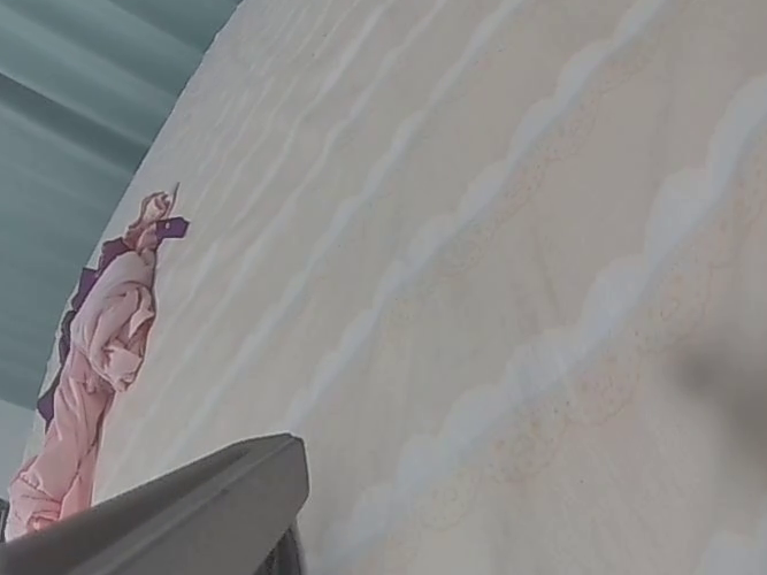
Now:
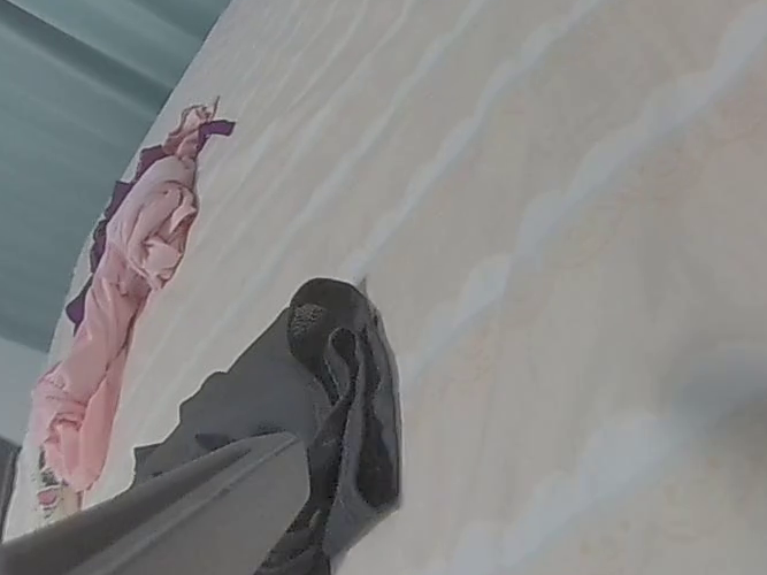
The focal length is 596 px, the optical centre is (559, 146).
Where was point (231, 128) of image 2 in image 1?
[185, 229]
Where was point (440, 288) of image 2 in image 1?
[338, 498]
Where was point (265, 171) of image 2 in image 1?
[209, 294]
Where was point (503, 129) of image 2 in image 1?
[392, 338]
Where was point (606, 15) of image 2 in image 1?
[487, 228]
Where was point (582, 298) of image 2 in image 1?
[447, 559]
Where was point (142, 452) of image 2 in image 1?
out of view
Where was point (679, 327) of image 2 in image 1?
out of view
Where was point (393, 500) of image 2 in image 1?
out of view
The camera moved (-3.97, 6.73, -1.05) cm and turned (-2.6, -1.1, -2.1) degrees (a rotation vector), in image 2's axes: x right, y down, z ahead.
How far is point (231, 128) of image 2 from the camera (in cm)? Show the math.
Same point in image 1: (185, 229)
Lens distortion: too large to triangulate
Depth ≈ 60.0 cm
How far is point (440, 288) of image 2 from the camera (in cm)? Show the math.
Same point in image 1: (338, 498)
Lens distortion: too large to triangulate
Depth ≈ 21.3 cm
